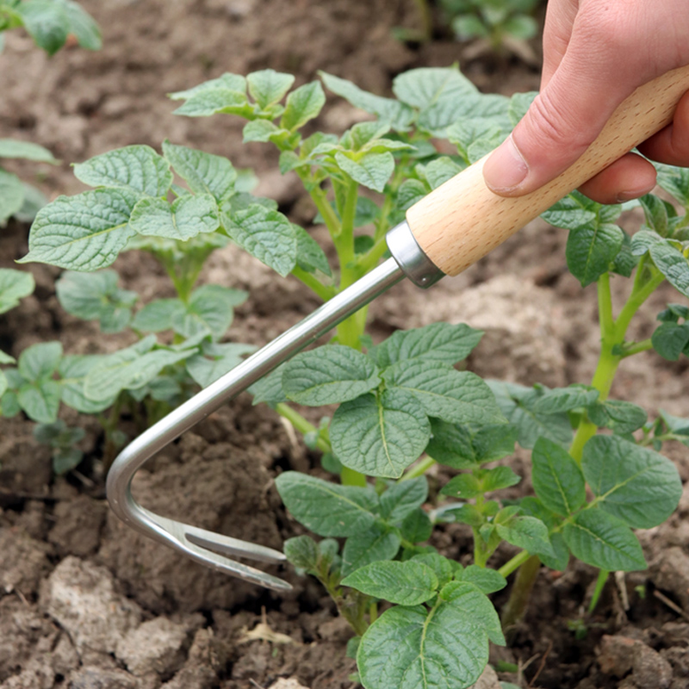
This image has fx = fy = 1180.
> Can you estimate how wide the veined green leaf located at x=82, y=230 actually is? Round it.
about 1 inch
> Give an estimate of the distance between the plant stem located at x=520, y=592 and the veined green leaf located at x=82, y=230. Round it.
about 10 inches
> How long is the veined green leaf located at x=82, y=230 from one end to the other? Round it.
about 2 inches
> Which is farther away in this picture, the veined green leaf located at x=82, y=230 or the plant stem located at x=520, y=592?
the plant stem
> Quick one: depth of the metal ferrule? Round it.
about 18 inches
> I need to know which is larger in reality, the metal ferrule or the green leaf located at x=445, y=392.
the green leaf
